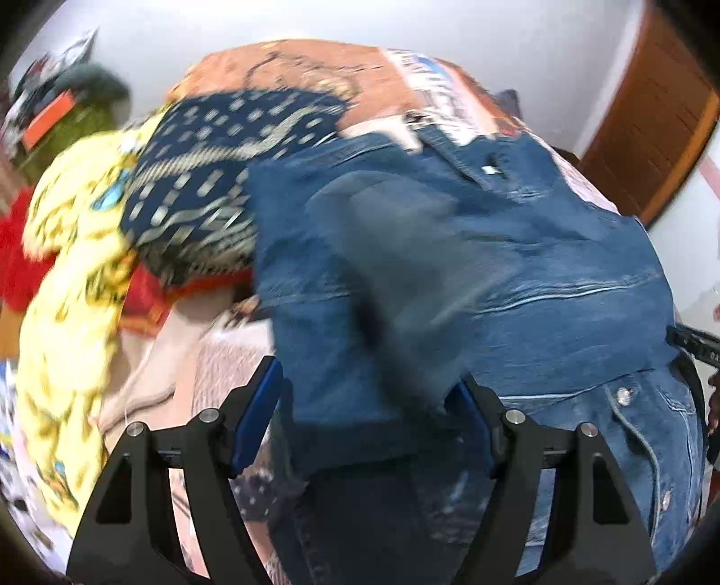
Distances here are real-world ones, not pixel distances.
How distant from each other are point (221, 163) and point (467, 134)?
0.302m

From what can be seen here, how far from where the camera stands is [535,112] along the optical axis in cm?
122.4

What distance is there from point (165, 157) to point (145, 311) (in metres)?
0.158

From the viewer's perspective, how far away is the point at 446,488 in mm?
99

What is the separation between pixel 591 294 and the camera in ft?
0.528

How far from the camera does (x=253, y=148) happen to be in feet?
0.649

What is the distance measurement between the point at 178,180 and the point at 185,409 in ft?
0.520

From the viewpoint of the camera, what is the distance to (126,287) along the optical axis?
0.206m

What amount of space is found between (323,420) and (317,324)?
5.4 centimetres

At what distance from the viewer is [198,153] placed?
0.544 feet

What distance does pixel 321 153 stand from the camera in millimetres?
175

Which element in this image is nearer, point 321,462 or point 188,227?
point 321,462

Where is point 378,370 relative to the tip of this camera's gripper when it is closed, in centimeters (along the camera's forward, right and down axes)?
(0.5, 1.0, 0.6)

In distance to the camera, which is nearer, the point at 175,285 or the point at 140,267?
the point at 175,285

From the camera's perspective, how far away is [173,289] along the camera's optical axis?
0.195 meters

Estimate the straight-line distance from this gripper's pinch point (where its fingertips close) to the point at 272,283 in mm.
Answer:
72

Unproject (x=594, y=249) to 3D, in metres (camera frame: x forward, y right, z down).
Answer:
(0.209, 0.247, -0.043)

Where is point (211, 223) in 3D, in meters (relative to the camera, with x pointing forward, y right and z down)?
(0.155, -0.094, -0.043)

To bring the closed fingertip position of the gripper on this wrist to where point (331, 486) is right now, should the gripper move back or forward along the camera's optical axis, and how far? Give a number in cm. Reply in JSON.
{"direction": "back", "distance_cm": 2.1}

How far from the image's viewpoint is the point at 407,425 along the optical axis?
0.119 meters

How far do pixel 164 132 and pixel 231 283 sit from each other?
161 millimetres

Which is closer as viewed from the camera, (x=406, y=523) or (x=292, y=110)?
(x=406, y=523)

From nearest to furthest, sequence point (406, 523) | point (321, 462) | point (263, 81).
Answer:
point (406, 523)
point (321, 462)
point (263, 81)

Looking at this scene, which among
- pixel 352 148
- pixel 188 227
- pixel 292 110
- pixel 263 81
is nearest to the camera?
pixel 188 227

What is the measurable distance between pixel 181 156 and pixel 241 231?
0.280 ft

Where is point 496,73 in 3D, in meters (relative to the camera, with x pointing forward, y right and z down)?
(1.019, 0.755, -1.197)

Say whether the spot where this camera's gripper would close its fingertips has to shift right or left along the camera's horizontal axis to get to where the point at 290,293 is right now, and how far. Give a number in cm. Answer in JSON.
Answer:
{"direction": "left", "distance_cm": 4.1}
